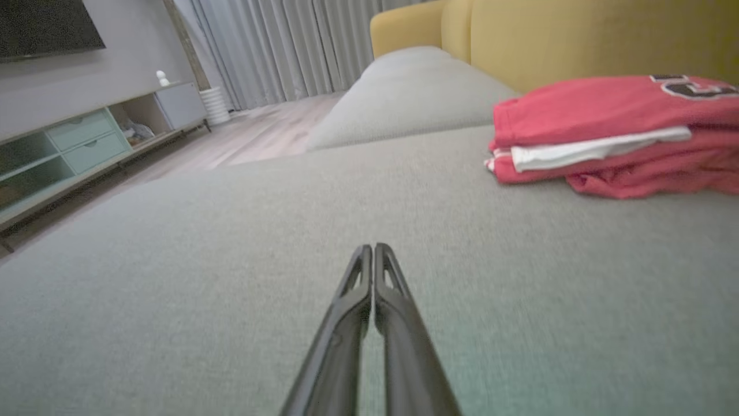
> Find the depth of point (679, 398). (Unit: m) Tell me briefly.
Looking through the camera, point (679, 398) is about 0.119 m away.
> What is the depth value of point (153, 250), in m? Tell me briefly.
From the viewpoint of this photo, point (153, 250) is 0.291 m away.
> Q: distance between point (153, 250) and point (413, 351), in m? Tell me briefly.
The vector from point (153, 250) to point (413, 351) has a length of 0.328 m.
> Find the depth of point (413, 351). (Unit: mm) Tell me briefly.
Relative to the camera, point (413, 351) sits at a depth of 62 mm.
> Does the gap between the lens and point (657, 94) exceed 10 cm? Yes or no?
Yes
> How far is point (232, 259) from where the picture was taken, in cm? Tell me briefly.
The range from the camera to point (232, 259) is 25.1 cm.
